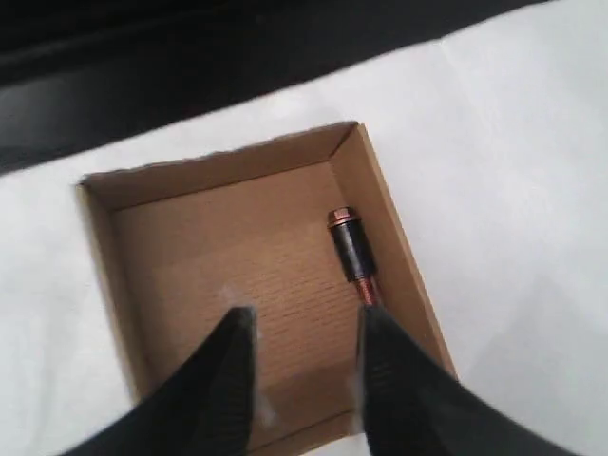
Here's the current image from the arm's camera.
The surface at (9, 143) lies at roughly 31.6 cm from the camera.
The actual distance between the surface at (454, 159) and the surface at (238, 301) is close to 18.6 cm.
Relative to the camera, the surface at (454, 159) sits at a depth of 34.5 cm.
